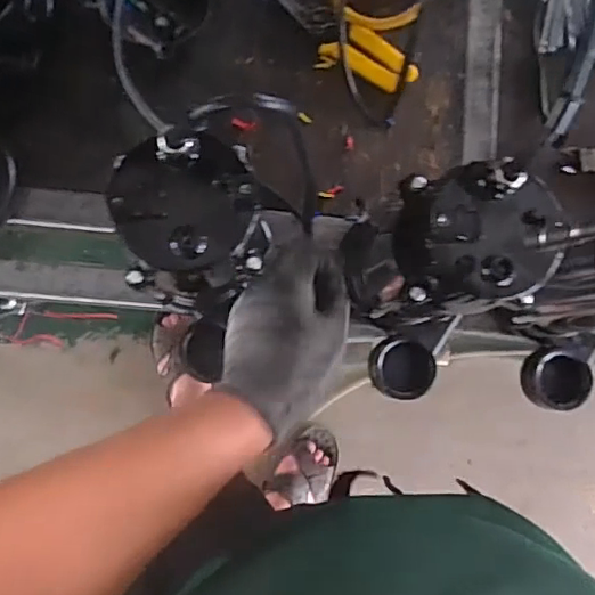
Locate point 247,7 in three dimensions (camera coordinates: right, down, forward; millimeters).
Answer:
(-49, -286, 622)

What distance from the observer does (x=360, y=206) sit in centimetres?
61.7

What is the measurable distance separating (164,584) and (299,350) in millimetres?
193

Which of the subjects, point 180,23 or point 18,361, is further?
point 18,361

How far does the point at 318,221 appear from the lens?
60.9 cm

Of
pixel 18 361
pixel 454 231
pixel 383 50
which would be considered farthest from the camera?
pixel 18 361

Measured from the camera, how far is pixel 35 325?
4.184 ft

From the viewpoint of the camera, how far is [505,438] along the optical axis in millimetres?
1384

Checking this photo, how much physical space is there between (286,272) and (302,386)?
82mm

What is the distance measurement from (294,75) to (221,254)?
12.52 inches

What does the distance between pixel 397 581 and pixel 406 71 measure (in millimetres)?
490

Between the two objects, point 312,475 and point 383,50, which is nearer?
point 383,50

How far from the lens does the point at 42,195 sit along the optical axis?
58.4cm

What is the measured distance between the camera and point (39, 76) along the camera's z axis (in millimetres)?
577

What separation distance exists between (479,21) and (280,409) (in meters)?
0.455

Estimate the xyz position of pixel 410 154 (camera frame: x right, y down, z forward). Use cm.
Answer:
(11.2, -14.2, 63.3)

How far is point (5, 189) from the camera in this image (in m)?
0.563

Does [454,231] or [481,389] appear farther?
[481,389]

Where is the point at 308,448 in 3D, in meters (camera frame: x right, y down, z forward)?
(0.022, 0.312, 1.348)

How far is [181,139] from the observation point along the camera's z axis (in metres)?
0.350

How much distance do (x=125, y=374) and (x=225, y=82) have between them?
87.9cm

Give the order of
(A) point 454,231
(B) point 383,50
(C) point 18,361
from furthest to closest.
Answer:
(C) point 18,361
(B) point 383,50
(A) point 454,231

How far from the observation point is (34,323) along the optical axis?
1272mm
